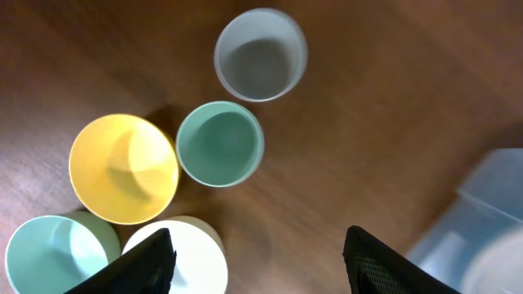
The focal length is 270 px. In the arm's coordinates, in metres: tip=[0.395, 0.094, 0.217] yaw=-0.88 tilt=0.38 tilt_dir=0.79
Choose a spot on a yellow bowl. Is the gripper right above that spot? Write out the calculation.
Yellow bowl: pixel (124, 170)
Spot straight below the gripper: (268, 161)
Offset right in the image ≈ -0.178 m
Offset up in the image ≈ -0.015 m
Image right, in the arm's axes = (cos(yaw), sin(yaw)) = (cos(-0.88), sin(-0.88)) = (0.637, -0.771)
Image up, in the arm's axes = (-sin(yaw), cos(yaw)) = (0.771, 0.637)
Move = offset right × image right + offset up × image up = -0.178 × (0.637, -0.771) + (-0.015) × (0.771, 0.637) = (-0.125, 0.128) m
New position = tip + move = (0.395, 0.094) + (-0.125, 0.128) = (0.270, 0.222) m
Length of the move = √((-0.125)² + 0.128²) = 0.179 m
Lined up (within 0.02 m)? 0.179 ≥ 0.02, so no
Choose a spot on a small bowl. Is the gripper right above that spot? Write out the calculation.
Small bowl: pixel (62, 246)
Spot straight below the gripper: (268, 161)
Offset right in the image ≈ -0.266 m
Offset up in the image ≈ -0.118 m
Image right, in the arm's axes = (cos(yaw), sin(yaw)) = (cos(-0.88), sin(-0.88)) = (0.637, -0.771)
Image up, in the arm's axes = (-sin(yaw), cos(yaw)) = (0.771, 0.637)
Move = offset right × image right + offset up × image up = -0.266 × (0.637, -0.771) + (-0.118) × (0.771, 0.637) = (-0.260, 0.130) m
New position = tip + move = (0.395, 0.094) + (-0.260, 0.130) = (0.135, 0.224) m
Length of the move = √((-0.260)² + 0.130²) = 0.291 m
Lined up (within 0.02 m)? 0.291 ≥ 0.02, so no
